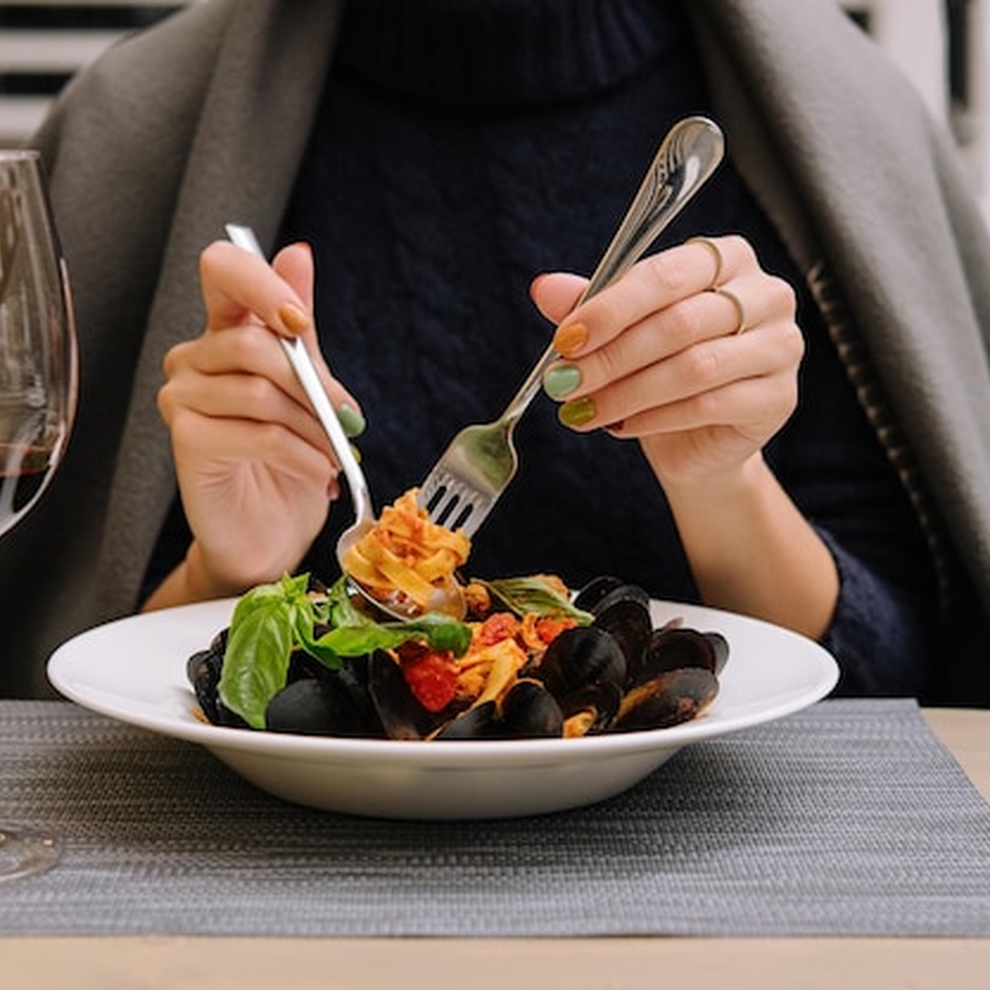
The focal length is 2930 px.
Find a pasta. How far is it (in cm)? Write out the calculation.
Location: (407, 554)
Edges: (345, 570), (468, 537)
Size in pixels = √((468 - 345)² + (570 - 537)²) = 127 px
Real size ≈ 4.6 cm
Depth = focal length · real size / size in pixels = 2930 · 4.6 / 127 = 106.1 cm
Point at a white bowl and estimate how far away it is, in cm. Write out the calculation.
Location: (426, 772)
Edges: (48, 673), (825, 694)
Size in pixels = √((825 - 48)² + (694 - 673)²) = 777 px
Real size ≈ 25.9 cm
Depth = focal length · real size / size in pixels = 2930 · 25.9 / 777 = 97.7 cm
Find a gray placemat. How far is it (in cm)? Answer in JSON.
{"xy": [335, 874], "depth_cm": 93.8}
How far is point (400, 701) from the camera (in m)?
0.962
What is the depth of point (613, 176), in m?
1.567
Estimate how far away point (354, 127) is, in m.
1.605
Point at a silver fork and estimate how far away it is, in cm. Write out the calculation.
Location: (637, 231)
Edges: (438, 521), (708, 122)
Size in pixels = √((708 - 438)² + (521 - 122)²) = 482 px
Real size ≈ 19.7 cm
Depth = focal length · real size / size in pixels = 2930 · 19.7 / 482 = 119.8 cm
